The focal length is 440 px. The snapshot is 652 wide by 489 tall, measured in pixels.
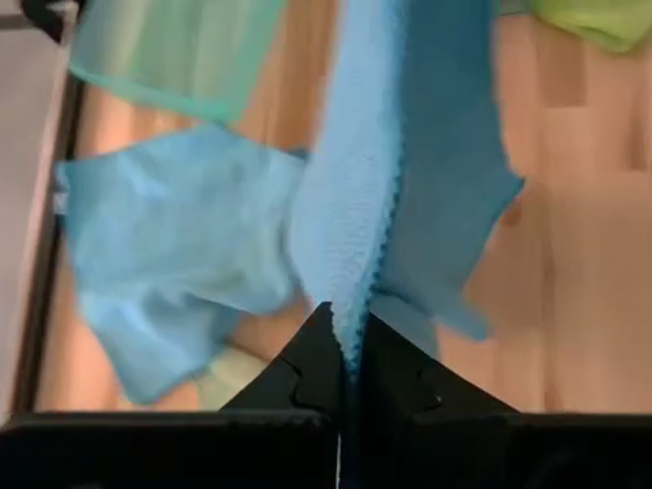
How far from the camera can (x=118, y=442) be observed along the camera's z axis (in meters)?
0.034

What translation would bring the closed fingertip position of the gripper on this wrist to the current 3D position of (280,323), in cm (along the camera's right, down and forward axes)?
(-5.0, 5.8, 31.9)

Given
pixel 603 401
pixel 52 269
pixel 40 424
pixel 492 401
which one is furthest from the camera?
pixel 52 269

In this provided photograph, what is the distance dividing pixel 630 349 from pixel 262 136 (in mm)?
394

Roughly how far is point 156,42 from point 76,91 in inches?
4.42

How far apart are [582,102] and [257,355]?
39.0 cm

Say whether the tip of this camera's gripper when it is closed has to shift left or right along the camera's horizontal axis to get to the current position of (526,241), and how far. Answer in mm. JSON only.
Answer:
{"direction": "right", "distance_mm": 176}

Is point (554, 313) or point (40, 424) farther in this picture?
point (554, 313)

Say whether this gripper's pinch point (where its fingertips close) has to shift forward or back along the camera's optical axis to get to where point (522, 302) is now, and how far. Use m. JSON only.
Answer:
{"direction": "forward", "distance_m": 0.288}

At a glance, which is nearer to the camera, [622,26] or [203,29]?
[622,26]

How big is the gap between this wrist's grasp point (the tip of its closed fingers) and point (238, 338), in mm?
343

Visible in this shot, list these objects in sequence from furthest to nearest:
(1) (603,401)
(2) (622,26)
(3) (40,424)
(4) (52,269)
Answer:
(4) (52,269), (2) (622,26), (1) (603,401), (3) (40,424)

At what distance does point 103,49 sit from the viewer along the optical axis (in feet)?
1.614

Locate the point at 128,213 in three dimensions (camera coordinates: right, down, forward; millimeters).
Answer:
(-218, -34, 474)

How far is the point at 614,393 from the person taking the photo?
37.4 centimetres

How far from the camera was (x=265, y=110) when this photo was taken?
18.65 inches

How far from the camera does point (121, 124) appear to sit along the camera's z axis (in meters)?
0.500

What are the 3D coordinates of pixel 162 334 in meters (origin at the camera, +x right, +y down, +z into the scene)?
(-0.163, 0.090, 0.429)

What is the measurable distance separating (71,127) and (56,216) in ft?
0.359

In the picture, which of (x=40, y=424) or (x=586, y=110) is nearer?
(x=40, y=424)

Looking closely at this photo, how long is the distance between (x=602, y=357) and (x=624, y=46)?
285 mm

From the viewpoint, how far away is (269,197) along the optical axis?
1.474 feet

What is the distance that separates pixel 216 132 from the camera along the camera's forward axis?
473 millimetres

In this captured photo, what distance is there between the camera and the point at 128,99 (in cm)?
50.4

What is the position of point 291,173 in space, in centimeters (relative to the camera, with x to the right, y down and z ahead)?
(-3.5, -7.1, 44.2)

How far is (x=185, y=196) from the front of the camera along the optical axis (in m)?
0.466

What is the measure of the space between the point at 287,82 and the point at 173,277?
240 mm
